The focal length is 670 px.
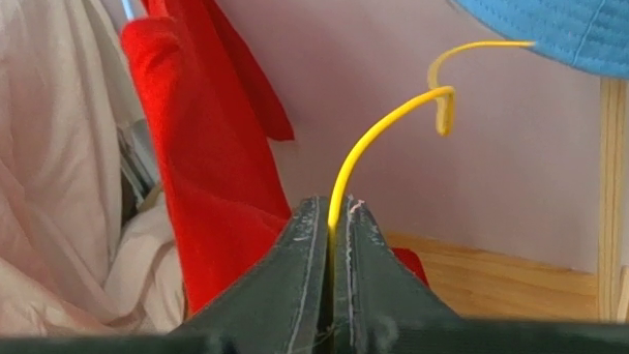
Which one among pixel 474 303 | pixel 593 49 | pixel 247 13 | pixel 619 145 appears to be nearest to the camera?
pixel 593 49

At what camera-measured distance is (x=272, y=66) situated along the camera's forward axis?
683 mm

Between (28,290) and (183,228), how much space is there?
12.39 inches

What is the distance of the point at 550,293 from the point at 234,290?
64.2 cm

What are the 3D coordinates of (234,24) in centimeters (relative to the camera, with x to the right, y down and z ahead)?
(-8.0, -15.3, 66.2)

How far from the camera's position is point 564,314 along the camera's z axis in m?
0.66

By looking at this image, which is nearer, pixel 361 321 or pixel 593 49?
pixel 361 321

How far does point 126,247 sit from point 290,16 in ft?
1.08

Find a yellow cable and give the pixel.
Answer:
(370,138)

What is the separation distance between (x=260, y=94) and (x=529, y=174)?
277 millimetres

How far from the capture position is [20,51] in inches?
24.16

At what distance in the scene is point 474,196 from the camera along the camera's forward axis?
2.226 ft

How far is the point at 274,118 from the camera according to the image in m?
0.71

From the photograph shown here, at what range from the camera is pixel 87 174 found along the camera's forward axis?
0.74 meters

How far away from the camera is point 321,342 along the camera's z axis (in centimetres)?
9.3

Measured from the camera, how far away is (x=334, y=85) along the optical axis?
659mm

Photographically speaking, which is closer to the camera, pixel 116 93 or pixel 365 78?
pixel 365 78

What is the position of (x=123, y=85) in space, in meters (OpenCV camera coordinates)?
(-0.222, -0.108, 0.778)
